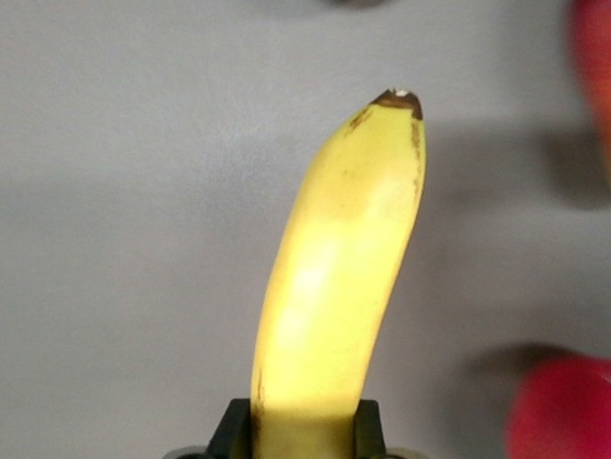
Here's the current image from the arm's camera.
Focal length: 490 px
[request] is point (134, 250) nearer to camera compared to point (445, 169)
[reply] No.
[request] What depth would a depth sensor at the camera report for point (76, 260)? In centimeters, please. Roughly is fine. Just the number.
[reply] 28
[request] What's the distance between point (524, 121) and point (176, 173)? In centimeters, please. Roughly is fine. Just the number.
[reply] 17
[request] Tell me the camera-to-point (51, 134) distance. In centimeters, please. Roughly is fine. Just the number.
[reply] 27
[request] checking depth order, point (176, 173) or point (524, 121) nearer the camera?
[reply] point (524, 121)
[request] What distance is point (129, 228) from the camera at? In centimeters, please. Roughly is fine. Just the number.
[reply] 27
